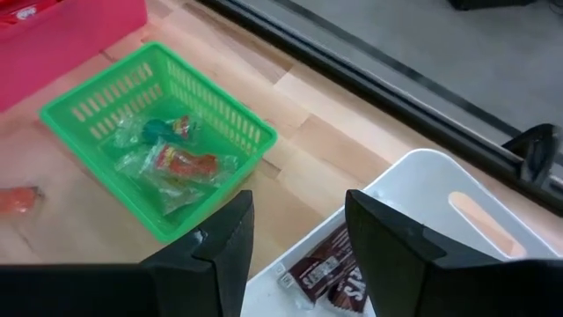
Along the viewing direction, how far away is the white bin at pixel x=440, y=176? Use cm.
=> 20.5
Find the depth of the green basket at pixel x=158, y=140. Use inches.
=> 10.1
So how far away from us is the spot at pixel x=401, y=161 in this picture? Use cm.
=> 19.1
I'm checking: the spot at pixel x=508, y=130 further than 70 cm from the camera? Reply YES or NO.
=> YES
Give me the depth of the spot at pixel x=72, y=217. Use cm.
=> 23.6
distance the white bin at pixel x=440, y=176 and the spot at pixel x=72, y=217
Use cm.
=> 29.1
